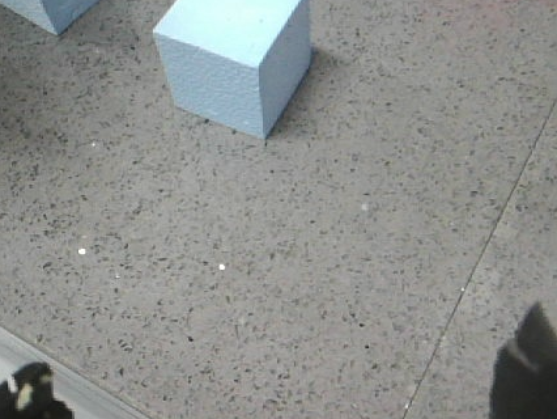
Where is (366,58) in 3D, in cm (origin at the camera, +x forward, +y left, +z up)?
(38.2, -5.2, 8.8)

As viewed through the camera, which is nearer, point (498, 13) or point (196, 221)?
point (196, 221)

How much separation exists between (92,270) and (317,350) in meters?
0.120

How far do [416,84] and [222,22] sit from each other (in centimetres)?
11.9

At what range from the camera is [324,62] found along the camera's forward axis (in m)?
0.382

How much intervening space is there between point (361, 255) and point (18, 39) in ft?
0.837

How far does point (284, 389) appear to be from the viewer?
11.38 inches

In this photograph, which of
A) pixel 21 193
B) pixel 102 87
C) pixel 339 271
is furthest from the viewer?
pixel 102 87

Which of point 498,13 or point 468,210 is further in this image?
point 498,13

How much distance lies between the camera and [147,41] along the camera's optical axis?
39.8cm

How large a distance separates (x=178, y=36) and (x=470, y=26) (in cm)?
17.9

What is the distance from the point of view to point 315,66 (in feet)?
1.249

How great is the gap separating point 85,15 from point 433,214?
0.824 feet

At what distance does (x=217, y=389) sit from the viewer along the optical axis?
290 mm

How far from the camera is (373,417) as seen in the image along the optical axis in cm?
28.2

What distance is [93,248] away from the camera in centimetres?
32.9

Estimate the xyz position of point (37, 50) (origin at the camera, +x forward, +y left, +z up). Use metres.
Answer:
(0.399, 0.149, 0.098)

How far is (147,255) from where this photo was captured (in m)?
0.325

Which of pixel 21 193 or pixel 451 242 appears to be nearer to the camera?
pixel 451 242

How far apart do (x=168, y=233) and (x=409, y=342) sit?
132 millimetres

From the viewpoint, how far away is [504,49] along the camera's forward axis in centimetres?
38.1

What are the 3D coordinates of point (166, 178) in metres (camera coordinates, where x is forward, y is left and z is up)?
(0.347, 0.061, 0.017)

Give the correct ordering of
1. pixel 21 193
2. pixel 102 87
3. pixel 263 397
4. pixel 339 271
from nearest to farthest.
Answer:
pixel 263 397 < pixel 339 271 < pixel 21 193 < pixel 102 87
